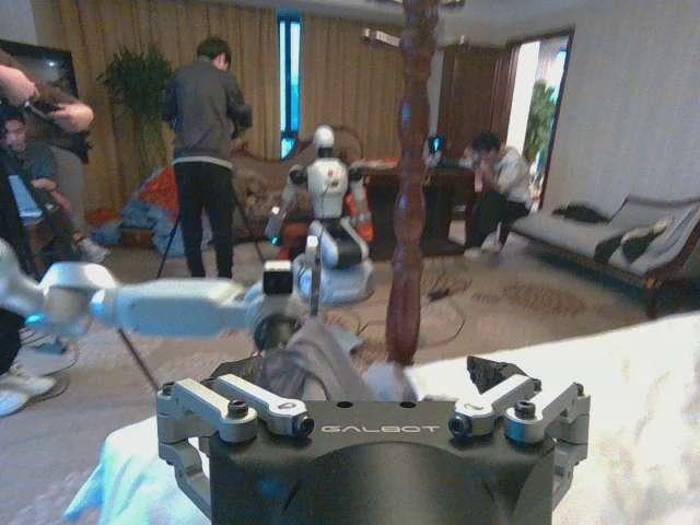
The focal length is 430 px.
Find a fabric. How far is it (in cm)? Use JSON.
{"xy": [202, 98], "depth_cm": 252.6}
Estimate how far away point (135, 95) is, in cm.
399.0
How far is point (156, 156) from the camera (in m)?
4.322
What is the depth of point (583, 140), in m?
4.031
